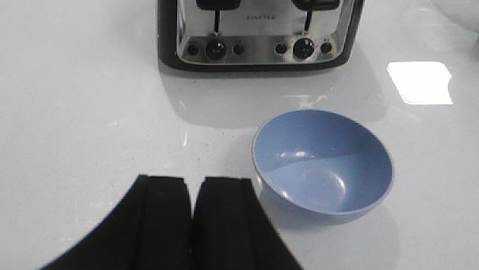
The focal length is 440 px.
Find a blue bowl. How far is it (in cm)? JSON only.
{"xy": [317, 159], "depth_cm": 48.4}
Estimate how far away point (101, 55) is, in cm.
63.3
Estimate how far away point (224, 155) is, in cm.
49.8
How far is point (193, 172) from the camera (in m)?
0.480
